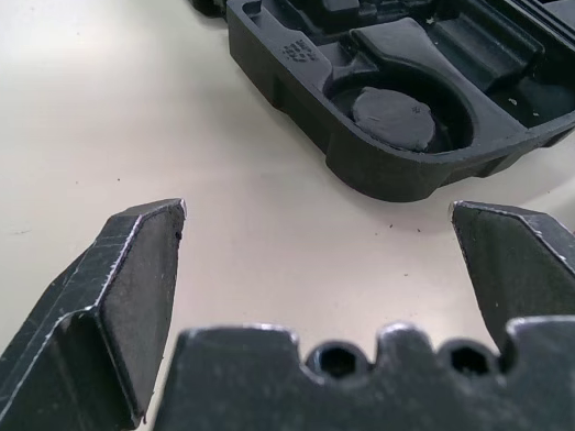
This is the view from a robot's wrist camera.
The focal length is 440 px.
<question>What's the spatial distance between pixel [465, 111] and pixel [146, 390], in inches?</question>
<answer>5.8 inches</answer>
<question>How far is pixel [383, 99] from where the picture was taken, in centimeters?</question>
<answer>16.5 centimeters</answer>
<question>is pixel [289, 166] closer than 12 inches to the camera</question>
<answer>Yep</answer>
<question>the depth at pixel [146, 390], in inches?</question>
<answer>2.8 inches</answer>
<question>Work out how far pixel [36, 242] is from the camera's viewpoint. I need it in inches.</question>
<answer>5.0 inches</answer>
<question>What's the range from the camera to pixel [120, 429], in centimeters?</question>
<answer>6.9 centimeters</answer>
